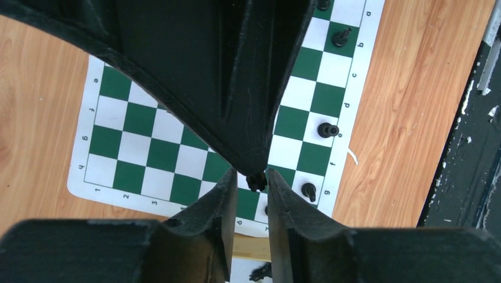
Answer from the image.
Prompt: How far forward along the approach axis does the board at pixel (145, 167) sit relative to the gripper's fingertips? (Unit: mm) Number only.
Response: 97

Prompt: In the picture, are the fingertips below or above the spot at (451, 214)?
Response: above

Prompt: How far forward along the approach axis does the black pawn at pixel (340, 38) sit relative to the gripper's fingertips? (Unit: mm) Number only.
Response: 193

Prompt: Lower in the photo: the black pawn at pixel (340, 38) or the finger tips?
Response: the finger tips

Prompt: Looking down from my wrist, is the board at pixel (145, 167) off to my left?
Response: yes

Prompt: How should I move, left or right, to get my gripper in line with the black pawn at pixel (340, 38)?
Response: right

